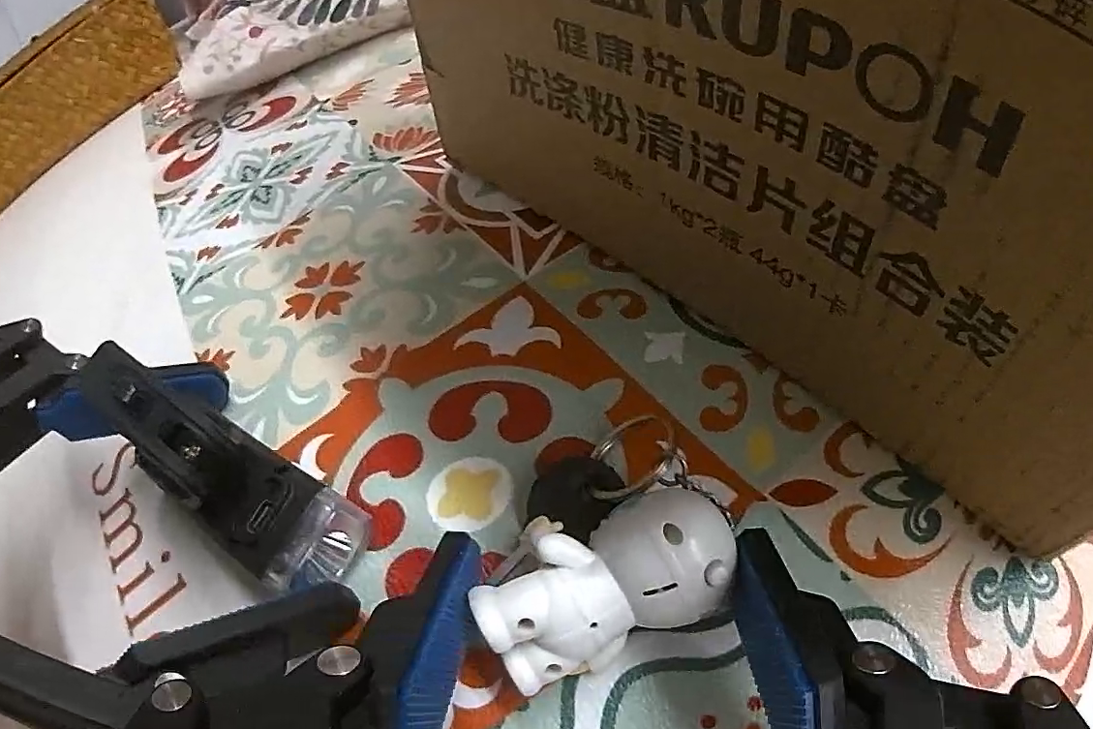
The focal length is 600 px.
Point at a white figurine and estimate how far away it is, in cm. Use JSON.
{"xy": [660, 561], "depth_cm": 10.0}
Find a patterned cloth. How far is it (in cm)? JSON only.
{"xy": [402, 325], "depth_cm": 16.5}
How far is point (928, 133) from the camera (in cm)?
7.4
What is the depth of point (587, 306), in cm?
16.4
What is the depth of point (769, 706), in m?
0.083
